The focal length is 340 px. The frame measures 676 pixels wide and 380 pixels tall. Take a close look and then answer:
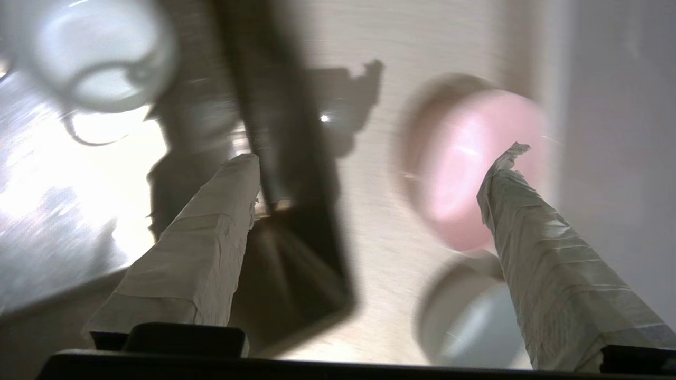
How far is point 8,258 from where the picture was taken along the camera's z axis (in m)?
0.338

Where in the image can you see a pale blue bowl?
[465, 322]

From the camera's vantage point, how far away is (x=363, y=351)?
0.996 feet

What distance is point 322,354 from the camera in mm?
286

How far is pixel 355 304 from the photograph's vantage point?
0.297 meters

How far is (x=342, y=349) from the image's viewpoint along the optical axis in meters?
0.293

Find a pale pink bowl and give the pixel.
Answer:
[469,163]

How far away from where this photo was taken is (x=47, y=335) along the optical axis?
0.350 meters

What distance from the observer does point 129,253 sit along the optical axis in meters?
0.383

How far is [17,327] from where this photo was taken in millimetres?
344
